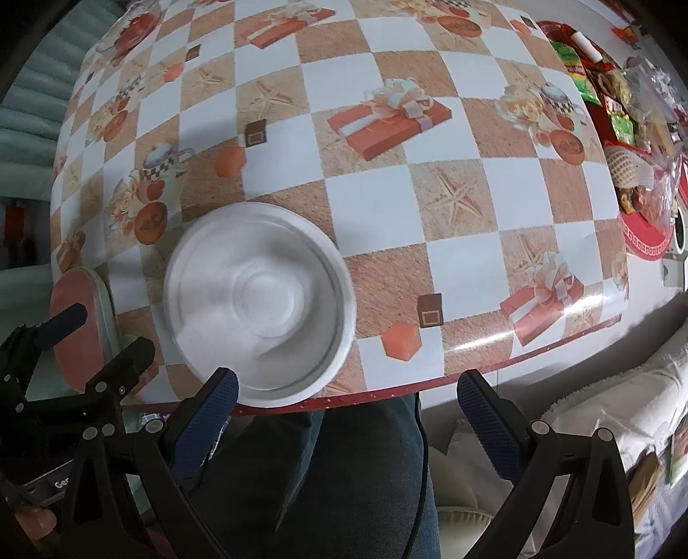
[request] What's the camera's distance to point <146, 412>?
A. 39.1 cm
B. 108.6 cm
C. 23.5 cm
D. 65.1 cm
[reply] C. 23.5 cm
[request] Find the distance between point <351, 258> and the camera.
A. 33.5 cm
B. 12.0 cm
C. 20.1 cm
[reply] C. 20.1 cm
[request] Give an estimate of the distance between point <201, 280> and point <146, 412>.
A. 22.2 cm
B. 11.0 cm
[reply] A. 22.2 cm
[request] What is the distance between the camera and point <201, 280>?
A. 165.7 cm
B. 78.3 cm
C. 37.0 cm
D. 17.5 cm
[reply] D. 17.5 cm
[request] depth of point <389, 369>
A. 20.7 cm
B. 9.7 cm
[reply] A. 20.7 cm
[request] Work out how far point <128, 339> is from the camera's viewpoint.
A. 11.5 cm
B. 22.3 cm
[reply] B. 22.3 cm
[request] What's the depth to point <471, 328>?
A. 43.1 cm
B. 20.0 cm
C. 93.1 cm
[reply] B. 20.0 cm
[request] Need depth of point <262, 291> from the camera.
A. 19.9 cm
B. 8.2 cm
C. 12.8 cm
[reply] A. 19.9 cm
